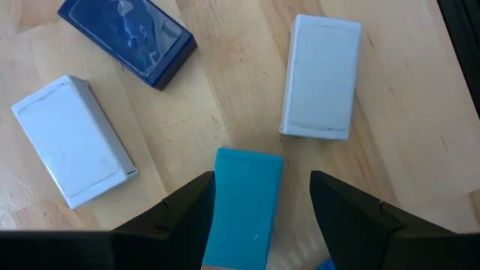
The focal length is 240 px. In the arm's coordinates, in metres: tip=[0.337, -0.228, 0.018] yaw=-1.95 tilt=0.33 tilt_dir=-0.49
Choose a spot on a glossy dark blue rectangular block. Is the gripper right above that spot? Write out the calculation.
Glossy dark blue rectangular block: at (127, 25)
Spot straight below the gripper: (260, 174)
Gap right in the image ≈ -0.067 m
Gap up in the image ≈ 0.076 m
Image right, in the arm's axes = (cos(yaw), sin(yaw)) = (cos(-1.95), sin(-1.95)) = (-0.370, -0.929)
Image up, in the arm's axes = (-sin(yaw), cos(yaw)) = (0.929, -0.370)
Move = gap right * image right + gap up * image up = -0.067 * (-0.370, -0.929) + 0.076 * (0.929, -0.370) = (0.095, 0.034) m
New position = tip + move = (0.337, -0.228) + (0.095, 0.034) = (0.432, -0.194) m
Distance to move = sqrt(0.095^2 + 0.034^2) = 0.101 m
Lined up (within 0.02 m)? 0.101 >= 0.02, so no
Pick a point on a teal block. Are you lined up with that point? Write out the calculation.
Teal block: at (247, 169)
Spot straight below the gripper: (260, 174)
Gap right in the image ≈ -0.006 m
Gap up in the image ≈ 0.003 m
Image right, in the arm's axes = (cos(yaw), sin(yaw)) = (cos(-1.95), sin(-1.95)) = (-0.370, -0.929)
Image up, in the arm's axes = (-sin(yaw), cos(yaw)) = (0.929, -0.370)
Move = gap right * image right + gap up * image up = -0.006 * (-0.370, -0.929) + 0.003 * (0.929, -0.370) = (0.005, 0.004) m
New position = tip + move = (0.337, -0.228) + (0.005, 0.004) = (0.342, -0.224) m
Distance to move = sqrt(0.005^2 + 0.004^2) = 0.006 m
Lined up (within 0.02 m)? 0.006 < 0.02, so yes
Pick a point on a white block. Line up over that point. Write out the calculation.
White block: at (61, 116)
Spot straight below the gripper: (260, 174)
Gap right in the image ≈ -0.102 m
Gap up in the image ≈ 0.031 m
Image right, in the arm's axes = (cos(yaw), sin(yaw)) = (cos(-1.95), sin(-1.95)) = (-0.370, -0.929)
Image up, in the arm's axes = (-sin(yaw), cos(yaw)) = (0.929, -0.370)
Move = gap right * image right + gap up * image up = -0.102 * (-0.370, -0.929) + 0.031 * (0.929, -0.370) = (0.067, 0.083) m
New position = tip + move = (0.337, -0.228) + (0.067, 0.083) = (0.404, -0.145) m
Distance to move = sqrt(0.067^2 + 0.083^2) = 0.107 m
Lined up already (within 0.02 m)? 0.107 >= 0.02, so no
